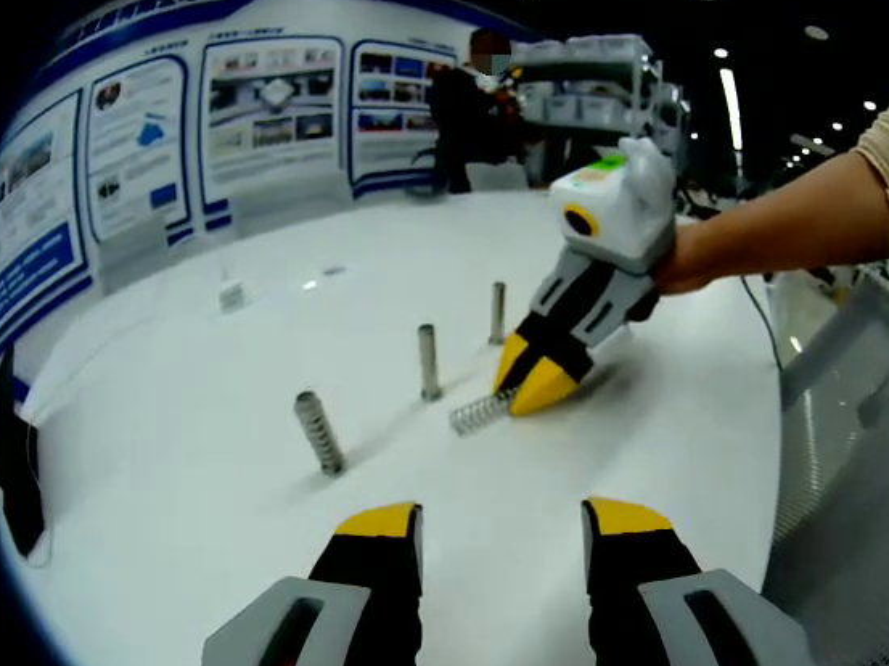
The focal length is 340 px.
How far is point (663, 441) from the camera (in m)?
0.22
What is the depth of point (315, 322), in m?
0.34
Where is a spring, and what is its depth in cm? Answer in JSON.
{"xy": [481, 412], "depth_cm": 23.1}
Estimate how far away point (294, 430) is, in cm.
21.0
